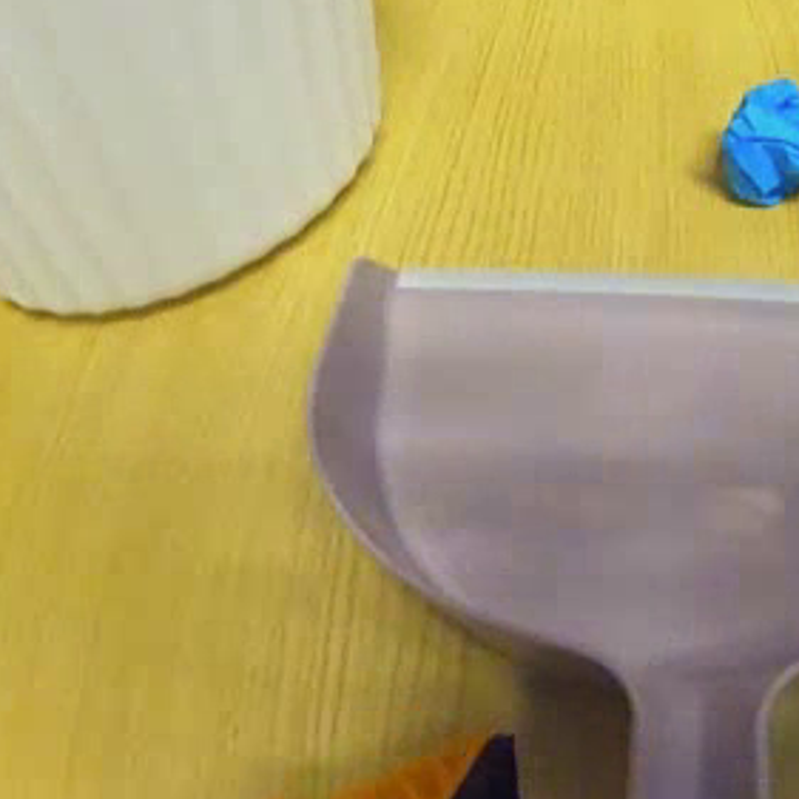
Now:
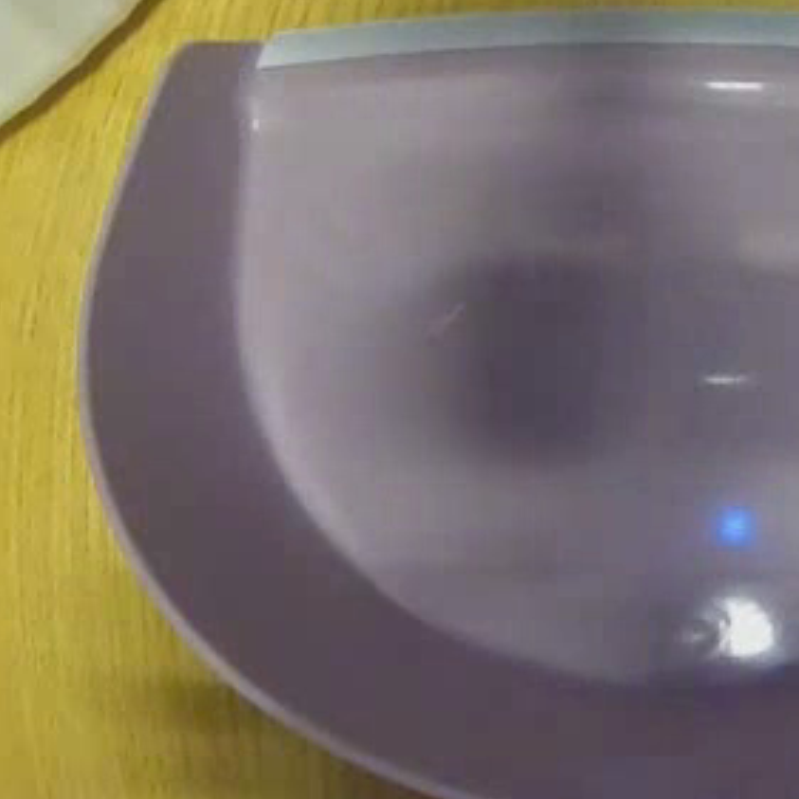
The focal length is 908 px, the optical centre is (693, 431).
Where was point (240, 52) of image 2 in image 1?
[387, 273]
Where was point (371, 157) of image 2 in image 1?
[474, 342]
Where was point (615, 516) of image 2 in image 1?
[620, 564]
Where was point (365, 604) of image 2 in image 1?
[448, 601]
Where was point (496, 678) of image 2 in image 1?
[534, 652]
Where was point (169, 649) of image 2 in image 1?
[276, 648]
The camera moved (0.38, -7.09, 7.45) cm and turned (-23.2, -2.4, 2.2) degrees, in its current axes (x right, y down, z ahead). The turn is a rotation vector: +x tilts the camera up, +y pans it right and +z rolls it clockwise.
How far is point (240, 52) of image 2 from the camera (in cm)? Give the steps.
Same point in image 1: (387, 273)
Lens distortion: too large to triangulate
Depth ≈ 15.7 cm
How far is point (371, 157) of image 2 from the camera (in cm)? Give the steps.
Same point in image 1: (474, 342)
Lens distortion: too large to triangulate
Depth ≈ 16.0 cm
